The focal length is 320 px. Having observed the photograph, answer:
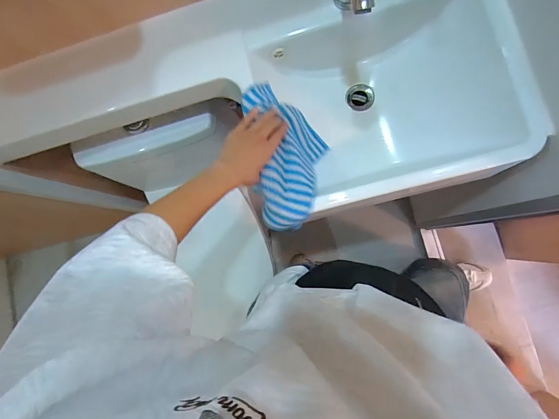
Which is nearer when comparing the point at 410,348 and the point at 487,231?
the point at 410,348

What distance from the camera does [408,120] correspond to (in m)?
0.66

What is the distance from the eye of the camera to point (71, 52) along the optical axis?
64.1 centimetres

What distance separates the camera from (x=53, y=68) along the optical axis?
64.9 centimetres

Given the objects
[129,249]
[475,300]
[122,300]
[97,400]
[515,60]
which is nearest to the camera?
[97,400]

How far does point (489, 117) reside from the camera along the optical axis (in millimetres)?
554

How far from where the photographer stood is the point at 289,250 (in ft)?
4.54

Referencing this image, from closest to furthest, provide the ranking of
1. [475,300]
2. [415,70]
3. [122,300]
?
1. [122,300]
2. [415,70]
3. [475,300]

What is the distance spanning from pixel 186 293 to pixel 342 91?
1.831 ft

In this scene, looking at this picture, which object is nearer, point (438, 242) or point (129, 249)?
point (129, 249)

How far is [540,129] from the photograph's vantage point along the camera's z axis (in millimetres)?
495

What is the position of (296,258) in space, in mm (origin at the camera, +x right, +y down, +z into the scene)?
(74, 209, 1387)

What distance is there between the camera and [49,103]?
2.220 feet

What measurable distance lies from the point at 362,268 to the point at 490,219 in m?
0.48

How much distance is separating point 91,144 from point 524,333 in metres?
1.49

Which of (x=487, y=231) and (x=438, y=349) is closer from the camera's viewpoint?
(x=438, y=349)

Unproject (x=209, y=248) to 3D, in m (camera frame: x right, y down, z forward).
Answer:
(-0.208, 0.116, 0.969)

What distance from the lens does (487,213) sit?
74.9cm

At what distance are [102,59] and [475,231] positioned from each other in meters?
1.29

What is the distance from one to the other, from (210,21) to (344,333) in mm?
615

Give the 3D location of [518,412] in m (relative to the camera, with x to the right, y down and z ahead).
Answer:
(0.175, 0.149, 0.238)

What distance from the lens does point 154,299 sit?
28.2 cm
